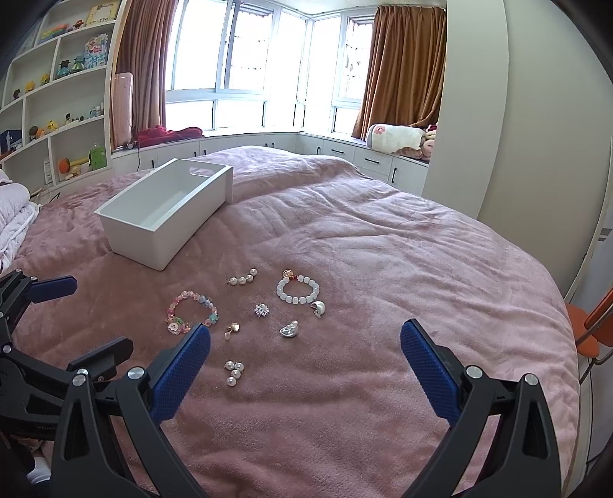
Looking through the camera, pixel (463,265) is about 454 millimetres away.
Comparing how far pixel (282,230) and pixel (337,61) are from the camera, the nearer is pixel (282,230).
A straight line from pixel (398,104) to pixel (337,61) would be 1035 millimetres long.
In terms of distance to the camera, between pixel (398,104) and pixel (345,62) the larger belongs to pixel (345,62).
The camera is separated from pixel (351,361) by 268 millimetres.
